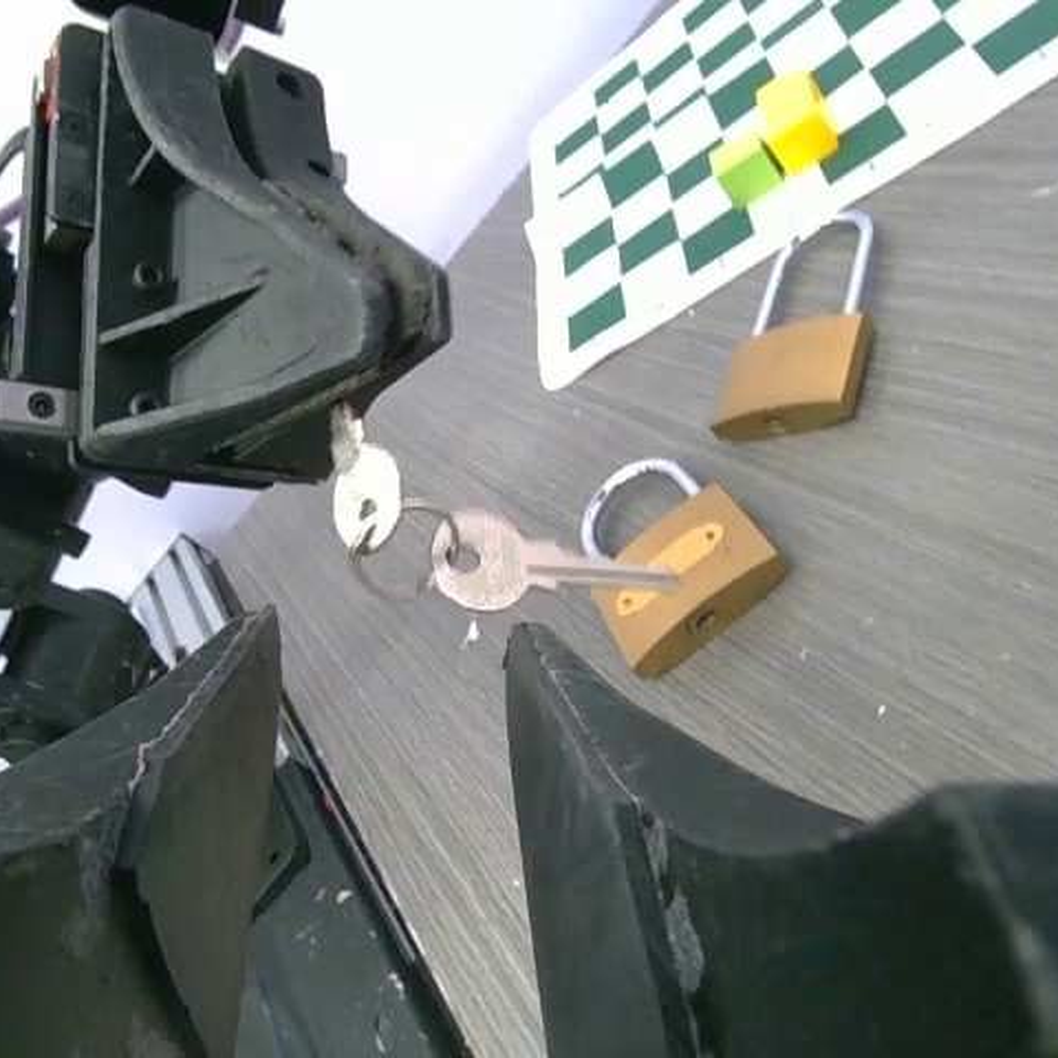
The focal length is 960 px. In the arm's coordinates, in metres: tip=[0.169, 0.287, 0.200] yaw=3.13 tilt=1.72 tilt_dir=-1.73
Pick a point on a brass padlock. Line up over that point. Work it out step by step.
Brass padlock: at (796, 373)
Going straight down, the gripper lands at: (910, 1028)
Error right in the picture ≈ 0.061 m (measured parallel to the ground, though from here the point appears left of the landing spot)
Error up in the picture ≈ 0.220 m
Picture right, in the arm's axes = (cos(yaw), sin(yaw)) = (cos(3.13), sin(3.13)) = (-1.000, 0.012)
Picture up, in the arm's axes = (-sin(yaw), cos(yaw)) = (-0.012, -1.000)
Move = error right × picture right + error up × picture up = 0.061 × (-1.000, 0.012) + 0.220 × (-0.012, -1.000) = (-0.064, -0.219) m
Goal = tip + move = (0.169, 0.287) + (-0.064, -0.219) = (0.105, 0.068) m
Distance to move = √((-0.064)² + (-0.219)²) = 0.228 m
Already lined up (within 0.02 m)? 0.228 ≥ 0.02, so no
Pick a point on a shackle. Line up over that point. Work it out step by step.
Shackle: at (854, 219)
Going straight down, the gripper lands at: (910, 1028)
Error right in the picture ≈ 0.114 m (measured parallel to the ground, though from here the point appears left of the landing spot)
Error up in the picture ≈ 0.294 m
Picture right, in the arm's axes = (cos(yaw), sin(yaw)) = (cos(3.13), sin(3.13)) = (-1.000, 0.012)
Picture up, in the arm's axes = (-sin(yaw), cos(yaw)) = (-0.012, -1.000)
Move = error right × picture right + error up × picture up = 0.114 × (-1.000, 0.012) + 0.294 × (-0.012, -1.000) = (-0.118, -0.293) m
Goal = tip + move = (0.169, 0.287) + (-0.118, -0.293) = (0.051, -0.006) m
Distance to move = √((-0.118)² + (-0.293)²) = 0.316 m
Already lined up (within 0.02 m)? 0.316 ≥ 0.02, so no
